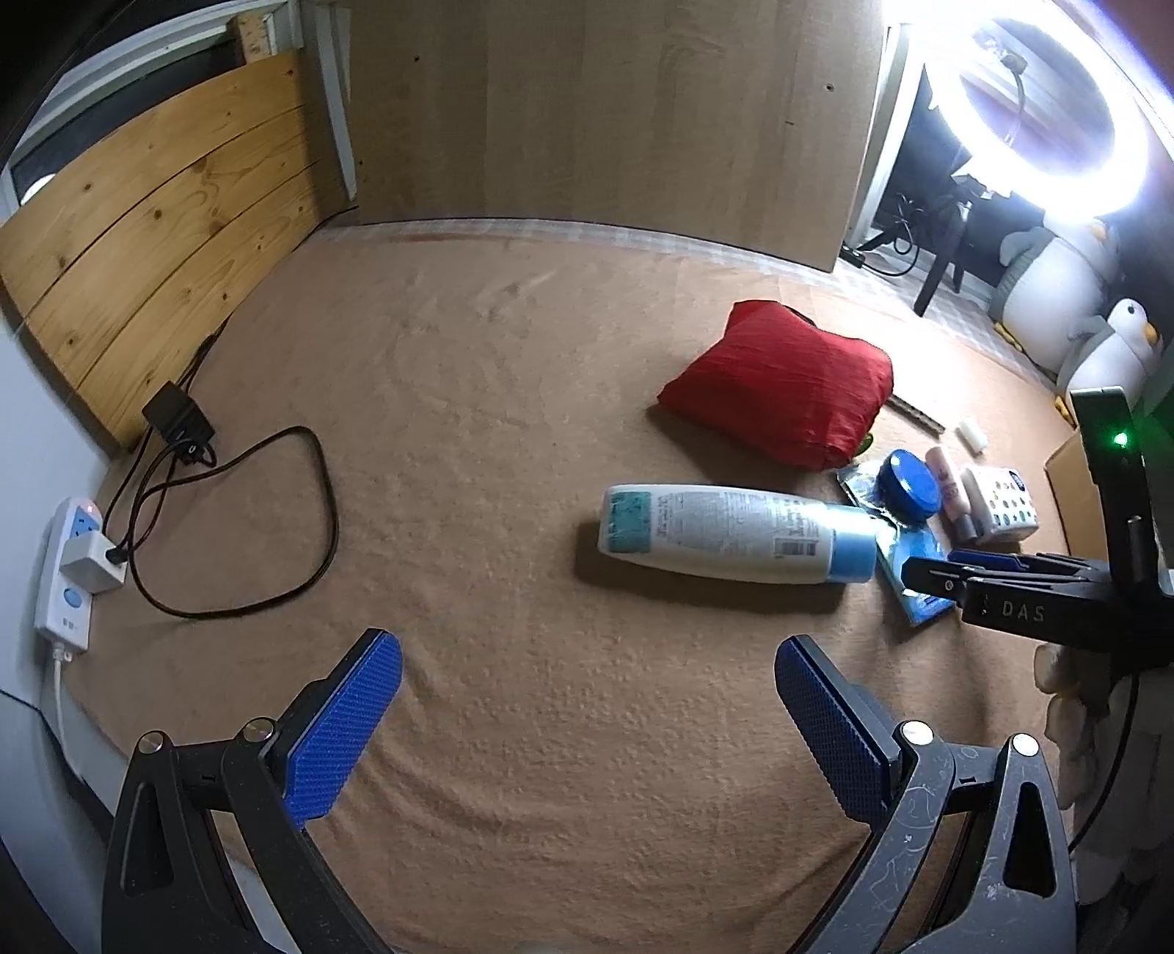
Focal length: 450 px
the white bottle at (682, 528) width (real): 0.04 meters.
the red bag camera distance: 0.23 meters.
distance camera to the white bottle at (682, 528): 0.21 meters.
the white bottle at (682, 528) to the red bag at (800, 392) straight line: 0.10 meters.
